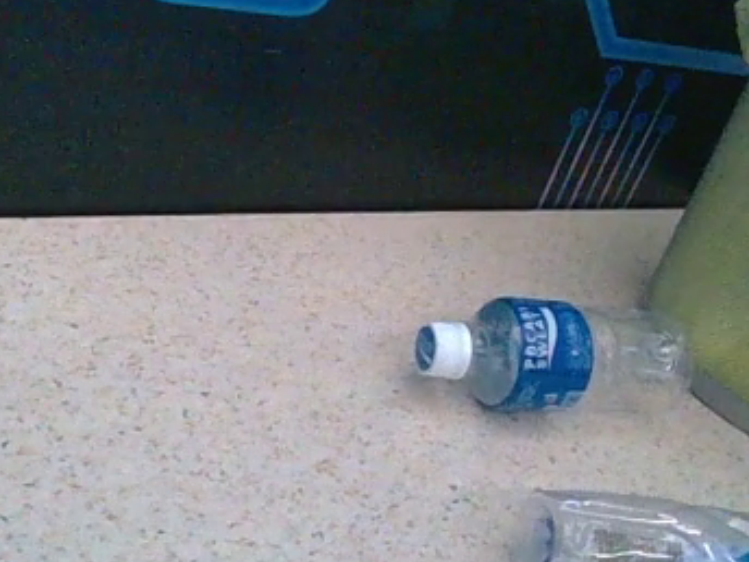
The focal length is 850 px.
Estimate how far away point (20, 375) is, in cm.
41.1
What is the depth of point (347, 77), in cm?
57.4
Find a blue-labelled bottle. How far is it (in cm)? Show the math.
Position in the image: (532, 353)
Edges: (553, 301), (553, 408)
Apparent size = 408 - 301 = 107 px
Physical size ≈ 5.9 cm
Distance from the camera = focal length × physical size / apparent size = 850 × 5.9 / 107 = 46.9 cm
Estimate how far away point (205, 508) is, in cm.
37.5
